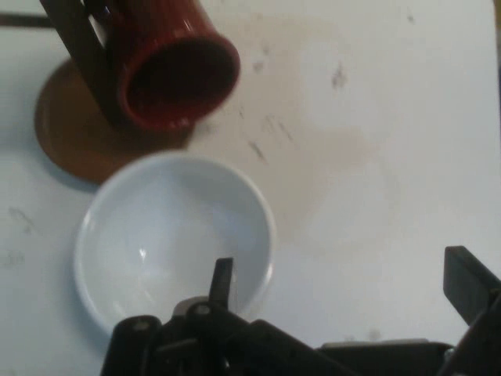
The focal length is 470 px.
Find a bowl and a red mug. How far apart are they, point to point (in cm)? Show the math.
Bowl: pixel (165, 236), depth ≈ 39.7 cm
Red mug: pixel (176, 66), depth ≈ 42.1 cm
Difference in the image plane ≈ 14.9 cm
Depth difference = 42.1 - 39.7 = 2.4 cm
Total distance = √(difference in the image plane² + depth difference²) = √(14.9² + 2.4²) = 15.1 cm
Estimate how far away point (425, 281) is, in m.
0.398
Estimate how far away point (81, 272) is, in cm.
33.5
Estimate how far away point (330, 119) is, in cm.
45.6
